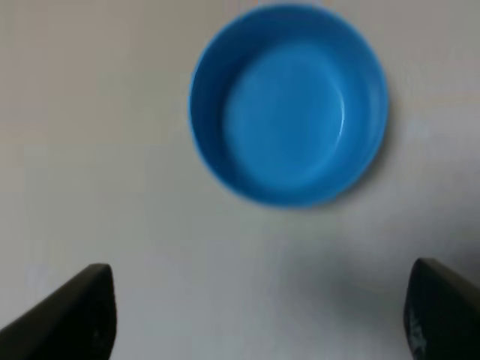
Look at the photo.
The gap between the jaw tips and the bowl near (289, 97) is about 19.7 cm.
